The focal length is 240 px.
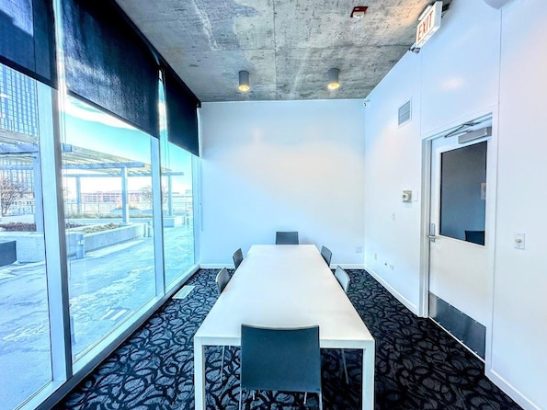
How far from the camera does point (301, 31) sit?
8.84 ft

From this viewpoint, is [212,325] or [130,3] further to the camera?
[130,3]

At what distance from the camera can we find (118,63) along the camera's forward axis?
91.5 inches

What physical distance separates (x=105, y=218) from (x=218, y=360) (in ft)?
5.81

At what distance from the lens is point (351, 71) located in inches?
141

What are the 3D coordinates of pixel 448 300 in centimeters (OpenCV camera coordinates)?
(184, 101, 259)

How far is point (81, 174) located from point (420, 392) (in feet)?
10.6

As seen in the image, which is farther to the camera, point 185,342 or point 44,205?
point 185,342

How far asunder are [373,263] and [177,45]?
4.31 m

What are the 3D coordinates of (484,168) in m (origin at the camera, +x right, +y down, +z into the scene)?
(1.82, -0.31, 2.13)

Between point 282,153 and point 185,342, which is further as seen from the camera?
point 282,153

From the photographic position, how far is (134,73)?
8.57 feet

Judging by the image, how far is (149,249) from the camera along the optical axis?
10.8ft

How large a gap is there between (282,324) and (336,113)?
411 centimetres

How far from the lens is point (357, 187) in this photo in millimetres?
4629

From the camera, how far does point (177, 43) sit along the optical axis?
2846mm

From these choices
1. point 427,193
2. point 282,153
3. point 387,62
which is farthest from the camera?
point 282,153

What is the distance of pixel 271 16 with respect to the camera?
246cm

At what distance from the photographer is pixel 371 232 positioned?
14.2 feet

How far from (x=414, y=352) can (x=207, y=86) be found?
14.4 ft

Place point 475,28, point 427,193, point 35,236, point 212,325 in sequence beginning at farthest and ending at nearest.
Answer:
point 427,193, point 475,28, point 35,236, point 212,325

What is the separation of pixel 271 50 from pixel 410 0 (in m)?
1.49

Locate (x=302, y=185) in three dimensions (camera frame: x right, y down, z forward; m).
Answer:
(0.56, -0.37, 4.64)
